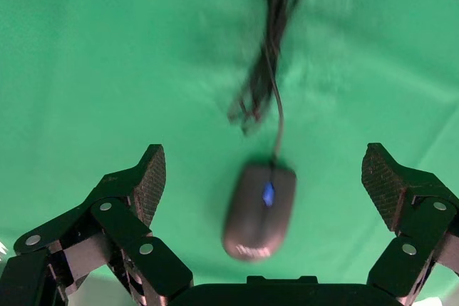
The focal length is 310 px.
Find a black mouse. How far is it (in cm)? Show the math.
Position in the image: (263, 195)
Endpoints: (230, 205), (289, 220)
Size in pixels = sqrt((289 - 230)**2 + (220 - 205)**2) = 61 px
Actual size ~ 6.0 cm
Depth = focal length * actual size / size in pixels = 310 * 6.0 / 61 = 30.5 cm
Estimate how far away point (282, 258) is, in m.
0.319
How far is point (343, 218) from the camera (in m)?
0.311
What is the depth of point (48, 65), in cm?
23.7
